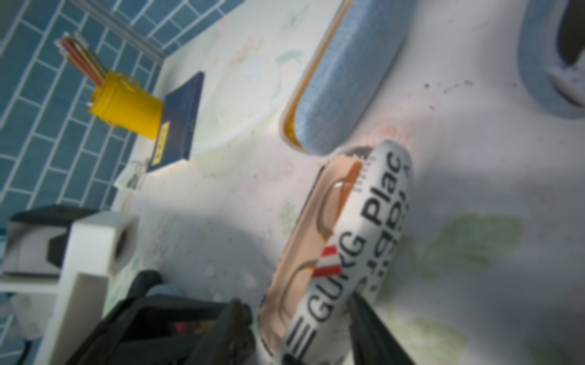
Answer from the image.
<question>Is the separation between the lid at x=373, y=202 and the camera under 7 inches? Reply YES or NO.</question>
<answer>YES.</answer>
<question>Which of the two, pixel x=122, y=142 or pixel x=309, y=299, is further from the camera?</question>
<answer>Pixel x=122, y=142.</answer>
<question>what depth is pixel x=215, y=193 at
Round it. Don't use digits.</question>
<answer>Twelve inches.</answer>
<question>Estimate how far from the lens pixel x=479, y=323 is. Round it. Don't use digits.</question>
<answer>Five inches.</answer>
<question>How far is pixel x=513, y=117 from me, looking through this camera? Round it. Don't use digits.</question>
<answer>Five inches.</answer>
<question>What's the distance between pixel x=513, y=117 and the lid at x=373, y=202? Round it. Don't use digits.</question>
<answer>Five inches.</answer>
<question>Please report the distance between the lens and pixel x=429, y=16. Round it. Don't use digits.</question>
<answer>Seven inches.</answer>
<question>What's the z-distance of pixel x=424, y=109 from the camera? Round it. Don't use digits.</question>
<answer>Six inches.</answer>
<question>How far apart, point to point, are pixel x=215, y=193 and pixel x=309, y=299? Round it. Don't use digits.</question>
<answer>Ten inches.</answer>
